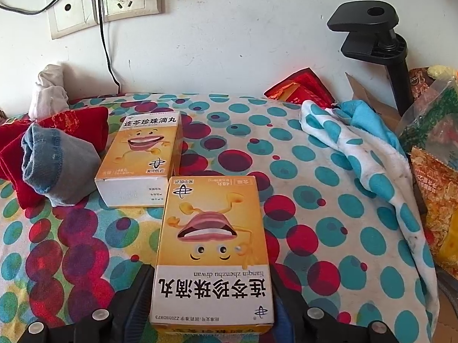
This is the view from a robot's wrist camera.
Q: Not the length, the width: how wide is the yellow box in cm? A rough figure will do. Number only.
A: 5
